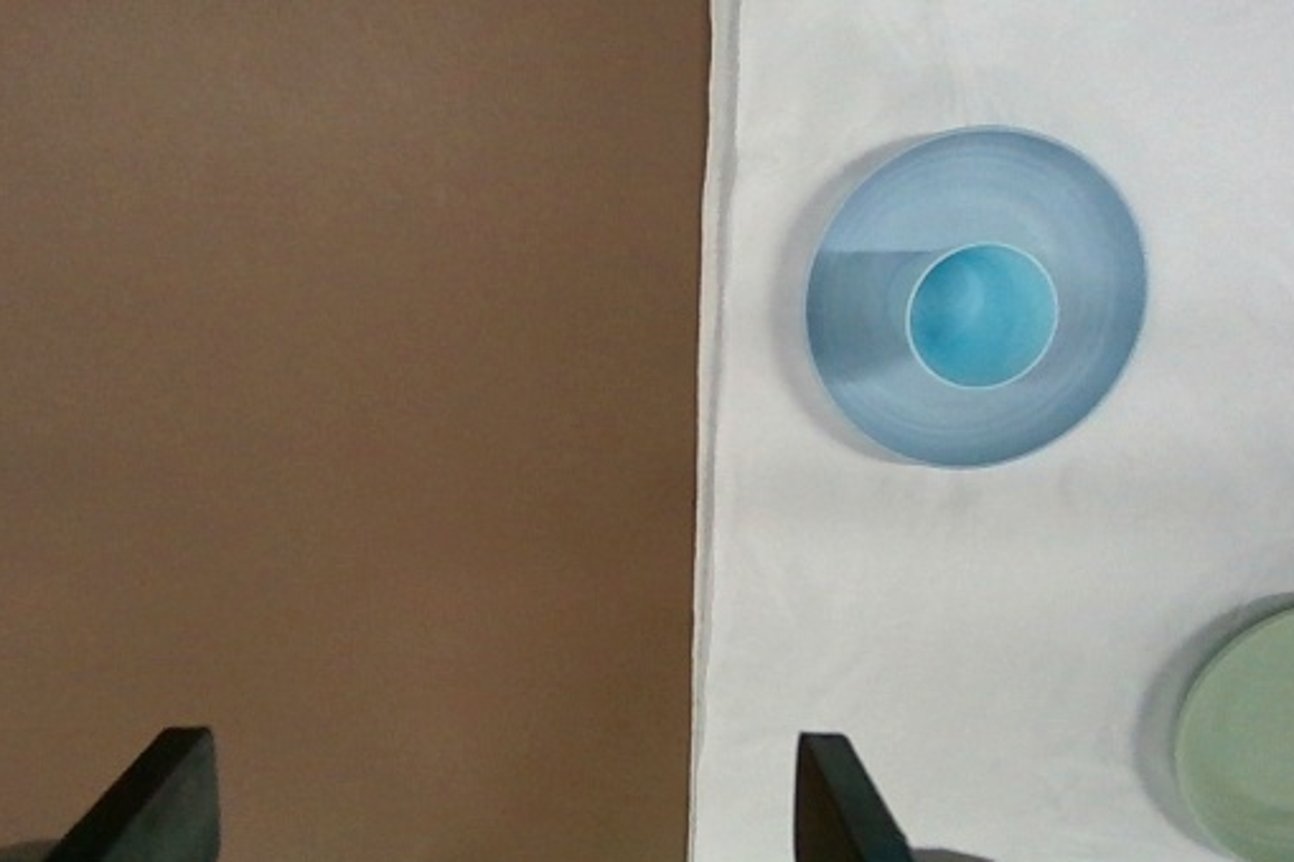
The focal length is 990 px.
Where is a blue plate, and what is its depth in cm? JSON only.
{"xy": [1013, 189], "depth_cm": 56.6}
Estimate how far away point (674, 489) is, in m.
0.620
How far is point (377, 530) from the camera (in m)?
0.633
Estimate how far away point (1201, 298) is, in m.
0.582
